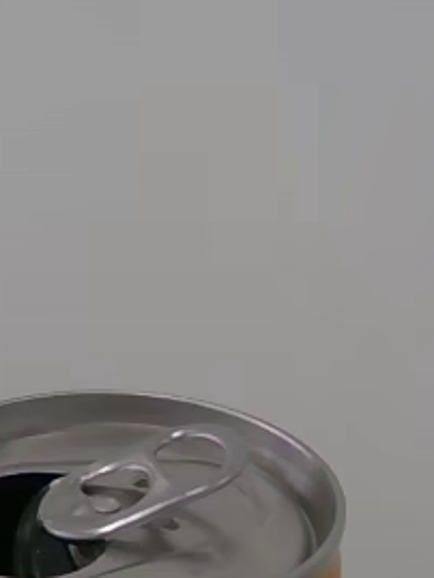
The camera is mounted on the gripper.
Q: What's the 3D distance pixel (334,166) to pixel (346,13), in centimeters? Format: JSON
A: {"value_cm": 5.5}
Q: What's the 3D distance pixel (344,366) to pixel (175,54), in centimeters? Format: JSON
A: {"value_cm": 14.1}
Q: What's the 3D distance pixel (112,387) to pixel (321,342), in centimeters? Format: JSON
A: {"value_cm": 9.4}
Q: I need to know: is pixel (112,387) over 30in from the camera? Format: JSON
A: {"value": false}
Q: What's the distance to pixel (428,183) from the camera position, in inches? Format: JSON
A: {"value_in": 12.8}
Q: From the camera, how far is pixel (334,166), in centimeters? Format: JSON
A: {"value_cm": 33.4}
